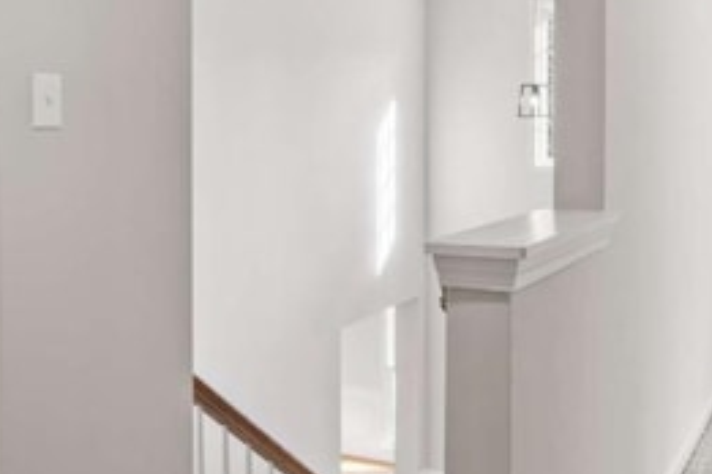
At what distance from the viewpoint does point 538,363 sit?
1696 mm

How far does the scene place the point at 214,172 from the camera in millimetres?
5497

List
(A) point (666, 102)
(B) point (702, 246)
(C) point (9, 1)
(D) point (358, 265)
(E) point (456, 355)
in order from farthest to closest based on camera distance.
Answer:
1. (D) point (358, 265)
2. (B) point (702, 246)
3. (A) point (666, 102)
4. (C) point (9, 1)
5. (E) point (456, 355)

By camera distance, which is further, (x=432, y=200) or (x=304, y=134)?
(x=432, y=200)

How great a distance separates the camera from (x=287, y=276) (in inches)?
247

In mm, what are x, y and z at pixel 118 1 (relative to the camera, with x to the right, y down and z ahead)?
(-553, -556, 2214)

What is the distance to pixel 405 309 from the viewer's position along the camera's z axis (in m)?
8.00

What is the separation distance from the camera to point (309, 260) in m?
6.49

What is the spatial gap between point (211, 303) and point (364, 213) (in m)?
1.93

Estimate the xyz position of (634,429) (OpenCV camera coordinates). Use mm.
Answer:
(709, 483, 2418)

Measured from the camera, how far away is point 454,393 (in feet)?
5.30

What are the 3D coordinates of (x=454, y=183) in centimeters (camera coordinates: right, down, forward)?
(84, -46, 798)

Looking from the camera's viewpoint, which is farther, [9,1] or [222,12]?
[222,12]

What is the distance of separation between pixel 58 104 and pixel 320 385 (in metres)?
4.69

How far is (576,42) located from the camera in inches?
78.8

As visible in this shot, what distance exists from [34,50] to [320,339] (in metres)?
4.75

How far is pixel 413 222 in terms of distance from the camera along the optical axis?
25.8ft

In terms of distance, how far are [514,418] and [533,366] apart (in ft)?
0.39

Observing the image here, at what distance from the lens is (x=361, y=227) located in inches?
280

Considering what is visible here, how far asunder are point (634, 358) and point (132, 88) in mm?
1405

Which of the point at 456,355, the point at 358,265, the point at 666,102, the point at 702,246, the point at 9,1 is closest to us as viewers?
the point at 456,355

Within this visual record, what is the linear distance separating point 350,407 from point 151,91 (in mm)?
6858

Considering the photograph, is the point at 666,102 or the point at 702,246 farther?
the point at 702,246
